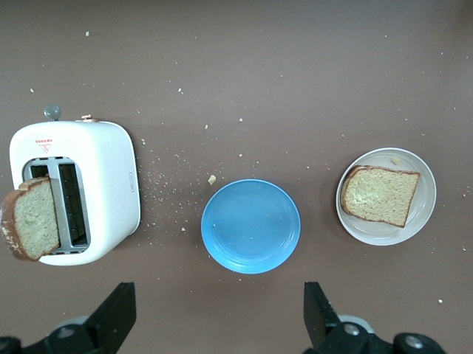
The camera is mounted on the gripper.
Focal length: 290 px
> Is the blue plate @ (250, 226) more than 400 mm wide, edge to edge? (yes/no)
no
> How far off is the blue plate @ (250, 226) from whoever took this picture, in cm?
58.8
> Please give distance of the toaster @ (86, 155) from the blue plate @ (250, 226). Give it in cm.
32.8
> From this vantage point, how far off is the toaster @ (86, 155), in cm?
41.1
